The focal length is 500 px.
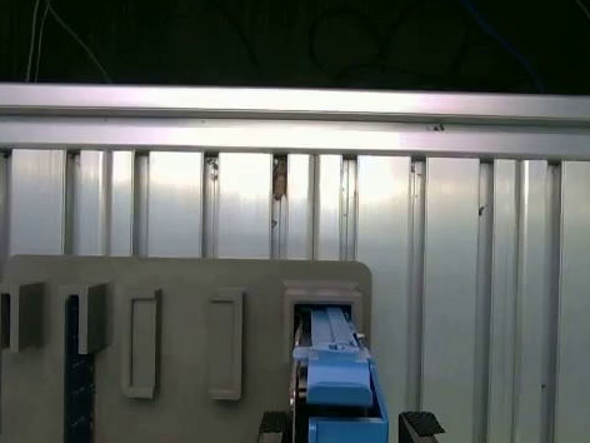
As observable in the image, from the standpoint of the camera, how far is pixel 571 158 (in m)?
0.283

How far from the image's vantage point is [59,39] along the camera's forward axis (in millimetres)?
1169

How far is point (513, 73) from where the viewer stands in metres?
1.122

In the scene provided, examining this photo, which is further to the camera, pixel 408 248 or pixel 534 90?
pixel 534 90

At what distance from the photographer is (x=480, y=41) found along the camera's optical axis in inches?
44.27

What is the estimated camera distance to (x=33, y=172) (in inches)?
11.53

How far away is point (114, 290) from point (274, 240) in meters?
0.093

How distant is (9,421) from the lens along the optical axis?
0.282 meters

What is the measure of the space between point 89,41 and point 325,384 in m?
1.230

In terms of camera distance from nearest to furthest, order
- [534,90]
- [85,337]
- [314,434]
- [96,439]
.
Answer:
[314,434]
[85,337]
[96,439]
[534,90]

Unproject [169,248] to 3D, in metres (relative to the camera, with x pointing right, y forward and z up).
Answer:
(-0.072, 0.289, -0.016)

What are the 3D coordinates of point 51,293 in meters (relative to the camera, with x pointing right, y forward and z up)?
(-0.136, 0.280, -0.040)

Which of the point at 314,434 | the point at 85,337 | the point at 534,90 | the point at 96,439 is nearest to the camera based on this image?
the point at 314,434

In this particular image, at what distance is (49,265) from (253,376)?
13.0 centimetres

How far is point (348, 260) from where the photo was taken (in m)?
0.279

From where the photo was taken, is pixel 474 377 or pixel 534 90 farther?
pixel 534 90

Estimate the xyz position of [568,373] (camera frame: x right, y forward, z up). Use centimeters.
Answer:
(16.1, 28.0, -8.9)

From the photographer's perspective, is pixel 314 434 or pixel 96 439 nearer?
pixel 314 434

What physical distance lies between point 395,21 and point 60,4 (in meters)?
0.769

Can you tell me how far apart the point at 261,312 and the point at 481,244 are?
0.439 feet

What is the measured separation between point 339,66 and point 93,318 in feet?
3.234

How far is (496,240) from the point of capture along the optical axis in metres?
0.284

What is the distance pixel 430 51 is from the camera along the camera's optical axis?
1129 millimetres
